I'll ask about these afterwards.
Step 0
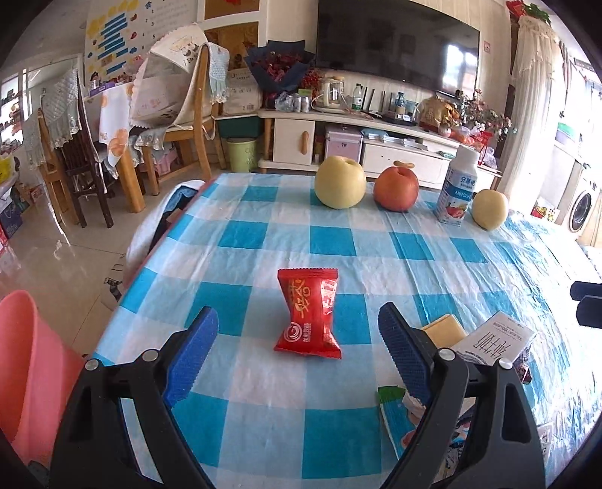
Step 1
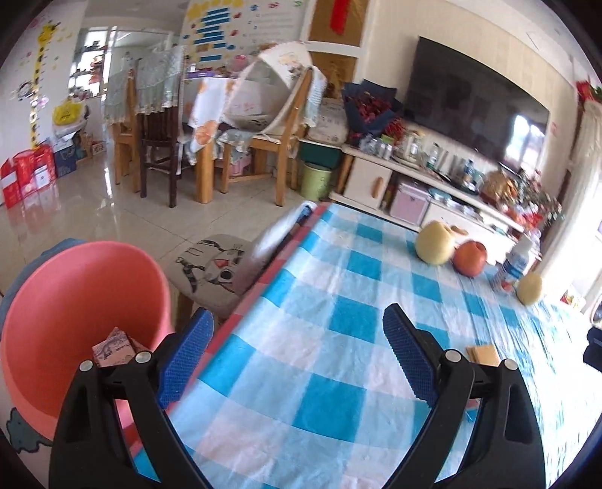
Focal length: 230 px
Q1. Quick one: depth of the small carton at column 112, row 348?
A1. Around 191 millimetres

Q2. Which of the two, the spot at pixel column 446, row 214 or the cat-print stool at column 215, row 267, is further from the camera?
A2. The spot at pixel column 446, row 214

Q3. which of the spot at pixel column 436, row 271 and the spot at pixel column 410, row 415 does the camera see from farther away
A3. The spot at pixel column 436, row 271

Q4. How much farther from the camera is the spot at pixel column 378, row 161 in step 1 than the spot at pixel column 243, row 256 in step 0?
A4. 1036 millimetres

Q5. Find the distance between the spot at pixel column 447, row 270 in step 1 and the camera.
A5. Around 380 millimetres

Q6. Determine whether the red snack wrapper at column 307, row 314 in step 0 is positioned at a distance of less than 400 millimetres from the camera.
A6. Yes

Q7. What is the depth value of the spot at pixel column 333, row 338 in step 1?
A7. Around 226 millimetres

